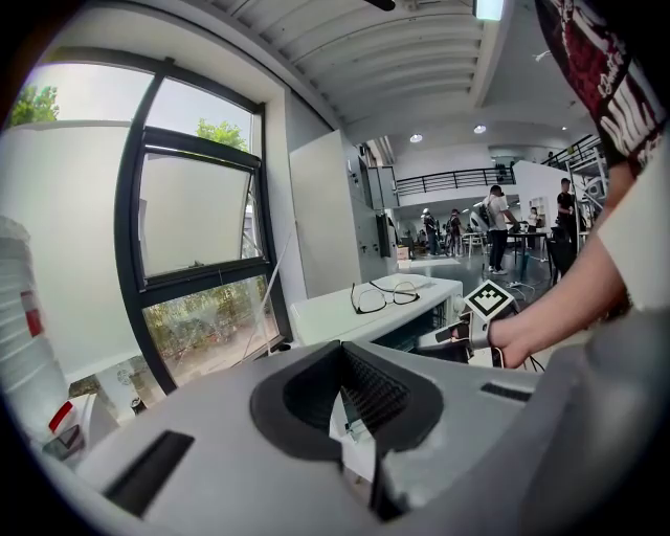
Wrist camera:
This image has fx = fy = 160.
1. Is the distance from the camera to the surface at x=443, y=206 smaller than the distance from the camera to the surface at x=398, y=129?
no
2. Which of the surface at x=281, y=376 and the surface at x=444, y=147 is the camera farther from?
surface at x=444, y=147
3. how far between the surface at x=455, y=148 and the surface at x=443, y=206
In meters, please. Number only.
2.47
